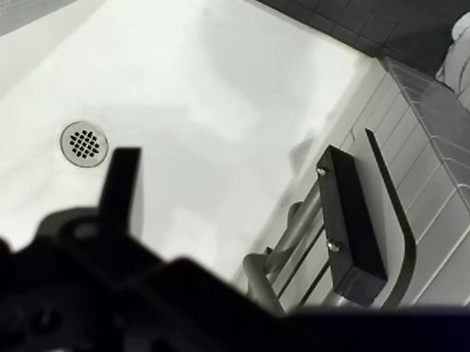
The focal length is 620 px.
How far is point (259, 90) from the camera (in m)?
1.351
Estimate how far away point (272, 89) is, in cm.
134.4
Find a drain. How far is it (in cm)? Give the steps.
Position in the image: (84, 145)
Edge pixels: (60, 144), (108, 144)
Apparent size = 108 - 60 = 48 px
True size ~ 12.1 cm
Depth = focal length * true size / apparent size = 620 * 12.1 / 48 = 156.3 cm
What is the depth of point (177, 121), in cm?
141.3
